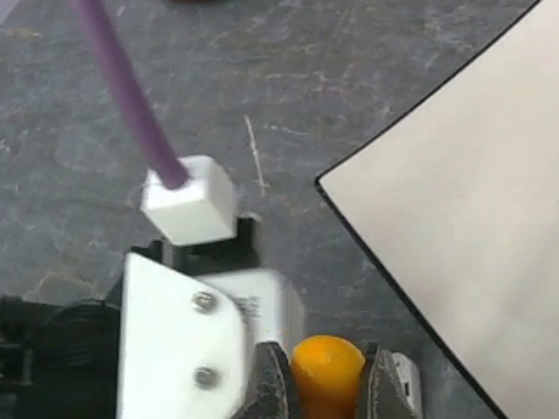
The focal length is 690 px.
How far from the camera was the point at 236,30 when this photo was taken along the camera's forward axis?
51.5 cm

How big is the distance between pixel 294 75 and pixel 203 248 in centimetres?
30.0

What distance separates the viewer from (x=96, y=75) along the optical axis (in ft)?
1.880

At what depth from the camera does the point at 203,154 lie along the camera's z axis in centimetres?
47.1

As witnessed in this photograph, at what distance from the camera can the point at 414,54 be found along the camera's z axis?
423 mm

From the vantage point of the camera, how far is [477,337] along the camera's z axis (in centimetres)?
30.4

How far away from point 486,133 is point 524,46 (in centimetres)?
5.4

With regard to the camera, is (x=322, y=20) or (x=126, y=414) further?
(x=322, y=20)

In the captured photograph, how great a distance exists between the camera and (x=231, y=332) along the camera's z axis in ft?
0.556

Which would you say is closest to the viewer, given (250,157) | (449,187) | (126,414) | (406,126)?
(126,414)

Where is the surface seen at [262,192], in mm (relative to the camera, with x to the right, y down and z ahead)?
(-9, -10, 430)

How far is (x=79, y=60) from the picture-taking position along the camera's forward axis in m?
0.596

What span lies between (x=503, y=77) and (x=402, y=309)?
137 millimetres

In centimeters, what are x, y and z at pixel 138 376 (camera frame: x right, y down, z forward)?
(-3.5, 4.2, 17.3)

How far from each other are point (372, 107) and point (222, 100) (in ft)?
0.386

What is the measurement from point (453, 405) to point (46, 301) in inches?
11.62

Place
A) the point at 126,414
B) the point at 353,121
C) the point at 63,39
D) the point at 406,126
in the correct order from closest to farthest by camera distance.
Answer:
the point at 126,414 → the point at 406,126 → the point at 353,121 → the point at 63,39

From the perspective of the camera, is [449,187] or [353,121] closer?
[449,187]

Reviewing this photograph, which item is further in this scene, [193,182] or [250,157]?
[250,157]

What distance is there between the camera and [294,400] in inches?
4.58

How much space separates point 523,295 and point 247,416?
0.232 m

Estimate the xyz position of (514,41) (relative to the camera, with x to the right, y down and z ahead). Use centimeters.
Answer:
(12.8, -9.2, 37.2)

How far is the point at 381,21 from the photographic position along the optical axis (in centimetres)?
44.9
